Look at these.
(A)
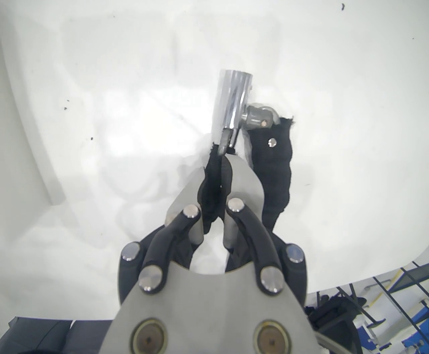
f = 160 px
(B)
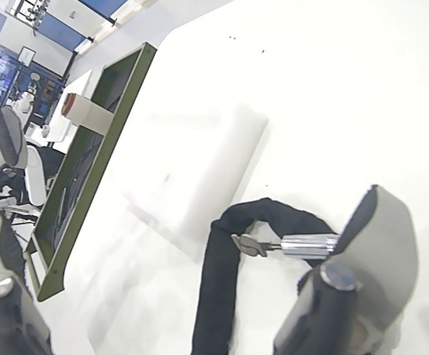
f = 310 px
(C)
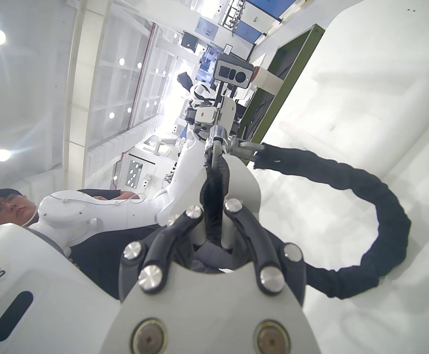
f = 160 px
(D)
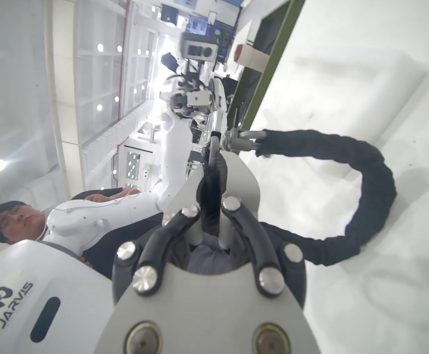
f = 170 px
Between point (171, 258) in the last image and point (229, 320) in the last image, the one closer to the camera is point (229, 320) in the last image.
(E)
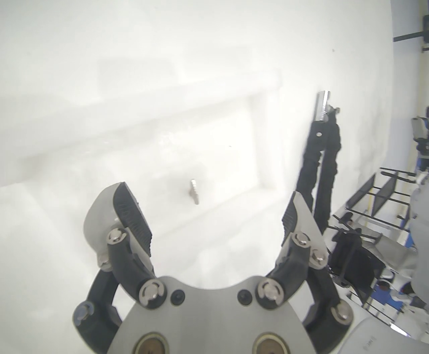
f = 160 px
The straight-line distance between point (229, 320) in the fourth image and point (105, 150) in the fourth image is two hundred eighty-nine inches.
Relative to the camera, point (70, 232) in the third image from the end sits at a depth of fifteen inches.
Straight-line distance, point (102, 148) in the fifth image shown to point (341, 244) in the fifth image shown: eighty-nine inches.
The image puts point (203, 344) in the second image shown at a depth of eleven inches.
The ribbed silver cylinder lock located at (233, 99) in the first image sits four inches from the camera.
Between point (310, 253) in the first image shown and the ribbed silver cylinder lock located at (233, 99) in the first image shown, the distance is nine inches.
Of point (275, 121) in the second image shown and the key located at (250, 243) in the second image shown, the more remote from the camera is point (275, 121) in the second image shown.
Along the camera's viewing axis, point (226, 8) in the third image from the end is one hundred ninety inches out.
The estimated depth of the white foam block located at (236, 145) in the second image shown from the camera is fourteen inches.
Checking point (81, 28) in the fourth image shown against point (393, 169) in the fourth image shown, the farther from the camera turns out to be point (81, 28) in the fourth image shown.
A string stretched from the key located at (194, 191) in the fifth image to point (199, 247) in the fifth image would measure four inches.
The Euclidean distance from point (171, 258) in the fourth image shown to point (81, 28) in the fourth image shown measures two hundred sixty-one inches.
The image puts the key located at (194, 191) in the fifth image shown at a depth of seven inches.
